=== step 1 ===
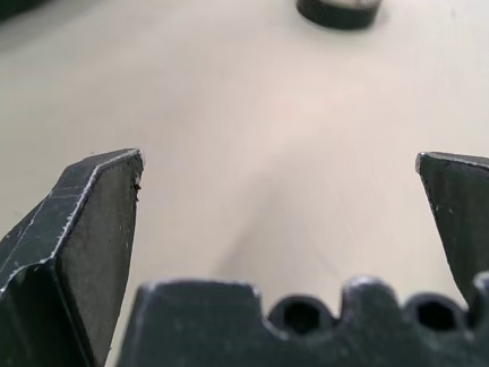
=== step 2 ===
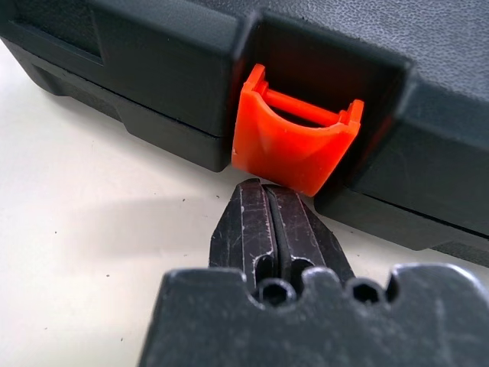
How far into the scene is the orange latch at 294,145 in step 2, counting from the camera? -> I'd estimate 6.8 cm.
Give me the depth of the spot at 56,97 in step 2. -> It's 12.1 cm away.
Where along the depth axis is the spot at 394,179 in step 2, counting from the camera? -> The camera is 7.0 cm from the spot at 394,179 in step 2.
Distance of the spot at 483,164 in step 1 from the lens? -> 7.8 cm or so.
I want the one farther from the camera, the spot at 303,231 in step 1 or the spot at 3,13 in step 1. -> The spot at 3,13 in step 1, I'd say.
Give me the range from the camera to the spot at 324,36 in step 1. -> 24.6 cm, roughly.
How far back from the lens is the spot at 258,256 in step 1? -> I'd estimate 14.9 cm.
